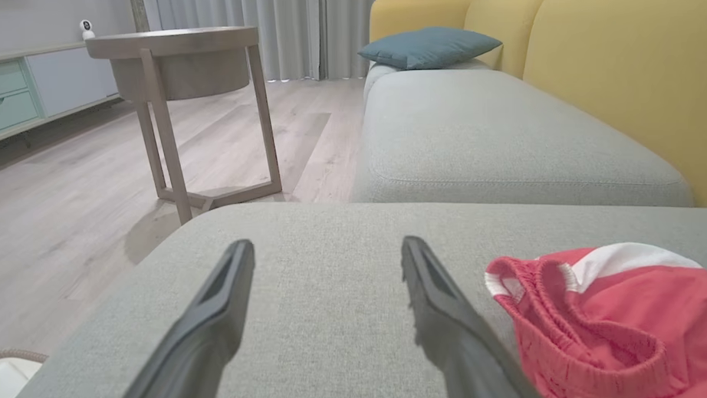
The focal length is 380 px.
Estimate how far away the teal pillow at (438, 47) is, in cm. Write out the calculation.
Real size ≈ 64.3 cm
Edges: (359, 51), (500, 44)
Size in the image = √((500 - 359)² + (51 - 44)²) = 141 px
Distance = focal length · real size / size in the image = 380 · 64.3 / 141 = 173.3 cm
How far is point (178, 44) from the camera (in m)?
0.860
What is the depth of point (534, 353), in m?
0.221
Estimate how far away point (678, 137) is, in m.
0.670
